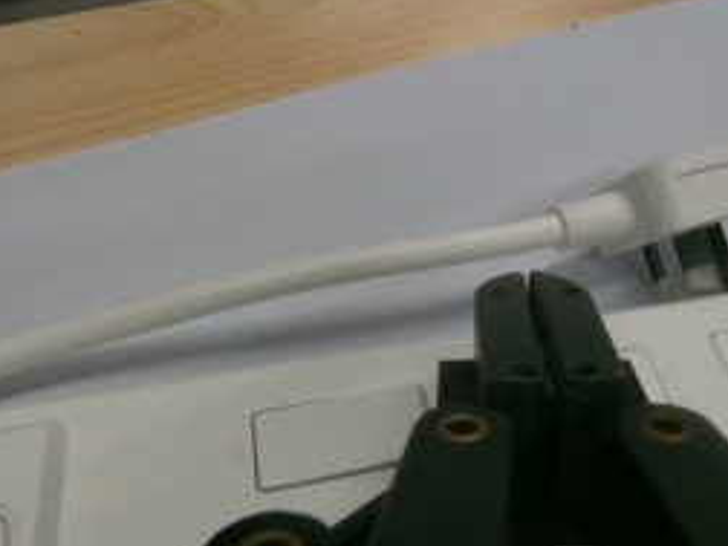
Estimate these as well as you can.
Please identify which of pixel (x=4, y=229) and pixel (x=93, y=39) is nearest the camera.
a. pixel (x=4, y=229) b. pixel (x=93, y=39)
a

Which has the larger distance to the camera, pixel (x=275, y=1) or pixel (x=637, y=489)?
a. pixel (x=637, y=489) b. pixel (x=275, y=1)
b

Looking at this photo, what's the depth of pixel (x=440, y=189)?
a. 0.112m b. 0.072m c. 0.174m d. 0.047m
c

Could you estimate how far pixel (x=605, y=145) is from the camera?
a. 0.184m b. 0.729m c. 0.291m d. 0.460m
a

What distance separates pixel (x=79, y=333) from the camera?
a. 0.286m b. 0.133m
b

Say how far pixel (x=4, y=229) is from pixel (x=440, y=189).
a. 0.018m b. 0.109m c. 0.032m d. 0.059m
b

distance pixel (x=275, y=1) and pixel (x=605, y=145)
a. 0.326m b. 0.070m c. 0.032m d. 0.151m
d

